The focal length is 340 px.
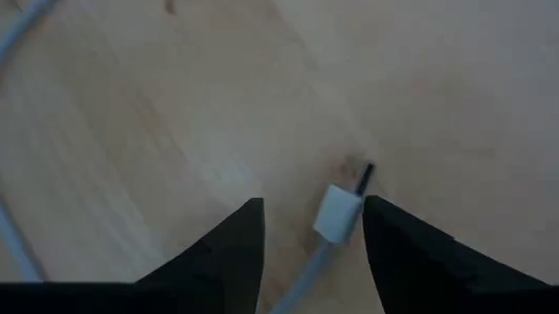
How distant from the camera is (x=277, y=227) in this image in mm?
117

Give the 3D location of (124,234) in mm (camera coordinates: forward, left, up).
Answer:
(122, 56, -28)

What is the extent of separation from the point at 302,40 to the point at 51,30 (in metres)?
0.100

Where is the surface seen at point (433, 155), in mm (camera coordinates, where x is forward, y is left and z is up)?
(114, -52, 1)

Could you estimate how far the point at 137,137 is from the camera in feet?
0.409

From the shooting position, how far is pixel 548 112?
0.364ft

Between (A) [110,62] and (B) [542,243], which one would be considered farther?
(A) [110,62]

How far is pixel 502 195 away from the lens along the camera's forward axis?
0.110m

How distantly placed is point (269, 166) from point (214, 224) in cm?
2.8

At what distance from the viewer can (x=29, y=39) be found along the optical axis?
0.437ft

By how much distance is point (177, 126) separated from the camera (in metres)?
0.123

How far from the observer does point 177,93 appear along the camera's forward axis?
0.125 meters

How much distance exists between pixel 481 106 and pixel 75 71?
15.0 centimetres

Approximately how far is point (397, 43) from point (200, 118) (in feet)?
0.248

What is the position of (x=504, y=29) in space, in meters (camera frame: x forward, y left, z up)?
(0.115, -0.078, 0.044)

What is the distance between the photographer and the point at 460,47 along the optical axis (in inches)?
4.56

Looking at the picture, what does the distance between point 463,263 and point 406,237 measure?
0.013 meters

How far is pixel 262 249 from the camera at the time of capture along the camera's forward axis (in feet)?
0.299

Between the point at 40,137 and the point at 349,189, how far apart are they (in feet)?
0.387
